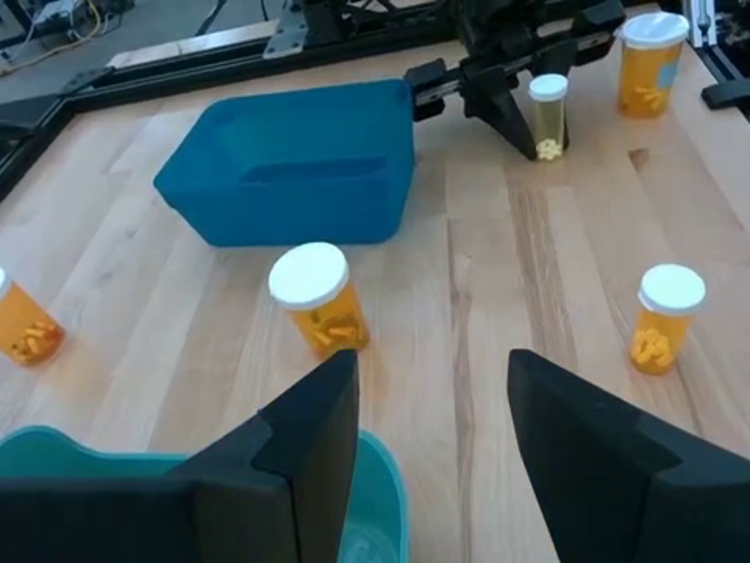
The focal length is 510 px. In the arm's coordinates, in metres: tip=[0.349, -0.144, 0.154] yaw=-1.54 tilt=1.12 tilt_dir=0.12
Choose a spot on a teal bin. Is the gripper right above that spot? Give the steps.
Teal bin: at (36, 452)
Where the gripper would land: below the image
Error right in the image ~ -0.195 m
Error up in the image ~ 0.042 m
Image right, in the arm's axes = (cos(yaw), sin(yaw)) = (cos(-1.54), sin(-1.54)) = (0.031, -1.000)
Image up, in the arm's axes = (-sin(yaw), cos(yaw)) = (1.000, 0.031)
Move = error right * image right + error up * image up = -0.195 * (0.031, -1.000) + 0.042 * (1.000, 0.031) = (0.036, 0.196) m
New position = tip + move = (0.349, -0.144) + (0.036, 0.196) = (0.385, 0.052) m
Distance to move = sqrt(0.036**2 + 0.196**2) = 0.199 m
Lined up (within 0.02 m)? 0.199 >= 0.02, so no
